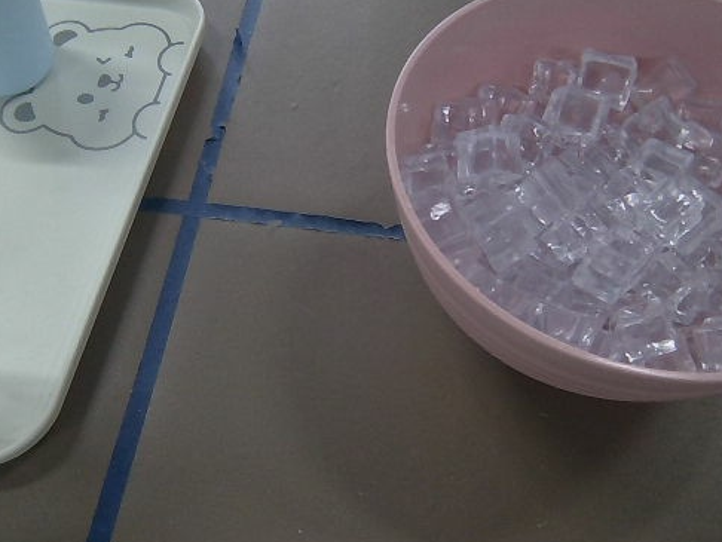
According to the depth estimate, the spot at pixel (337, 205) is 37 centimeters from the camera.
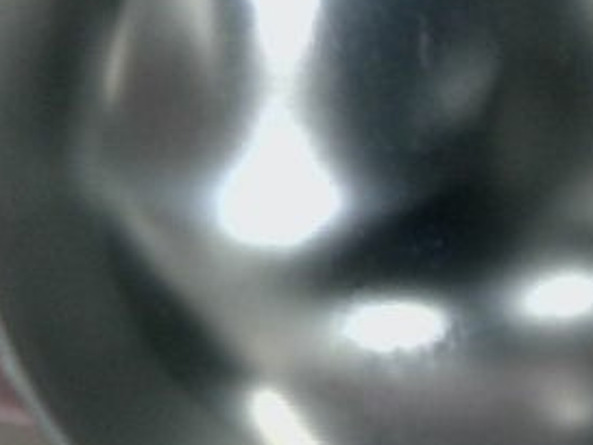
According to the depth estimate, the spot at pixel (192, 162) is 11 centimeters from the camera.
